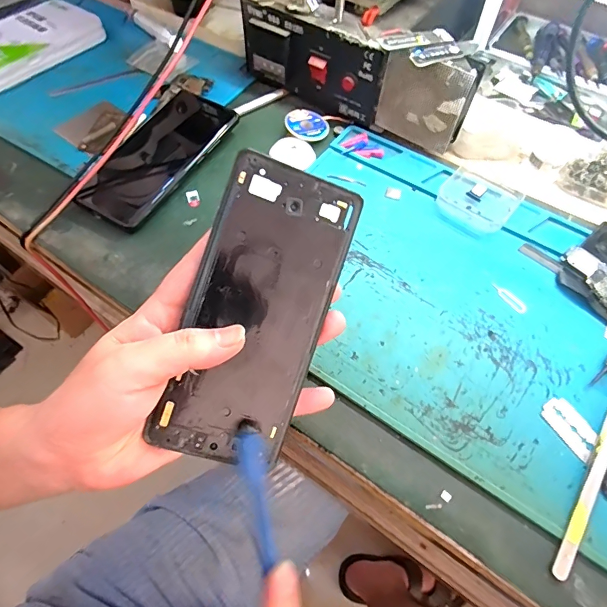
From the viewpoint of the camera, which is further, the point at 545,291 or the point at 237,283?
the point at 545,291

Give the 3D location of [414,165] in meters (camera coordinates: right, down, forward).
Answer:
(0.107, -0.134, 0.400)

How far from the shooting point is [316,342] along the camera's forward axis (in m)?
0.235

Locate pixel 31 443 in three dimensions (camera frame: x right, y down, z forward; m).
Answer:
(-0.134, 0.069, 0.202)

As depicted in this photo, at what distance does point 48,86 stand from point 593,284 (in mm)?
587

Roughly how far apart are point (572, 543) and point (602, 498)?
0.039 metres

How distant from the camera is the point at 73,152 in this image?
414 mm

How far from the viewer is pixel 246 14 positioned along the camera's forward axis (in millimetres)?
407

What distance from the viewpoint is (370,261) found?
1.129 ft

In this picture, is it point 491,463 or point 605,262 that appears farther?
point 605,262

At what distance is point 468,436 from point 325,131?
317 millimetres

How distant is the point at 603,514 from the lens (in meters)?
0.250

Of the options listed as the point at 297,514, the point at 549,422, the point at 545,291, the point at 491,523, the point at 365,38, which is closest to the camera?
the point at 491,523

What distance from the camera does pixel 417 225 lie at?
1.200 feet

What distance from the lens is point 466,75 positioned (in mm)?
340

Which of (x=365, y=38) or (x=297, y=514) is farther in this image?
(x=297, y=514)

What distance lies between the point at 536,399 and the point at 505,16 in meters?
0.494

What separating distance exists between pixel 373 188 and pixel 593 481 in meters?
0.278

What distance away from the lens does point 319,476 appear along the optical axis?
40.0cm

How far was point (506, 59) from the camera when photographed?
0.496 metres

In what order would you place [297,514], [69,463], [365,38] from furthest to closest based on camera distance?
1. [297,514]
2. [365,38]
3. [69,463]

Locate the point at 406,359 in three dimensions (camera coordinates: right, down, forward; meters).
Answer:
(0.076, 0.041, 0.301)

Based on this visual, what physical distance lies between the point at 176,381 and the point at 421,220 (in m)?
0.257
